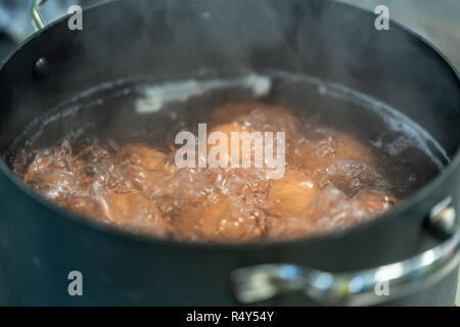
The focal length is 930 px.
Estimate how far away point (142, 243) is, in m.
0.493
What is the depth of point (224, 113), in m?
0.763
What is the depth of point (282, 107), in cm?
76.5
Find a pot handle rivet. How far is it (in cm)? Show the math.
Location: (443, 217)
Edge pixels: (442, 233), (446, 197)
Span in pixels = sqrt((446 - 442)**2 + (233 - 197)**2) = 36 px
Physical span ~ 2.0 cm
Depth = focal length * physical span / span in pixels = 930 * 2.0 / 36 = 51.7 cm
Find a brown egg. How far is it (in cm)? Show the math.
Location: (133, 212)
Edge pixels: (99, 199), (168, 227)
Span in pixels = sqrt((168 - 99)**2 + (227 - 199)**2) = 74 px
Physical span ~ 4.8 cm
Depth = focal length * physical span / span in pixels = 930 * 4.8 / 74 = 60.3 cm
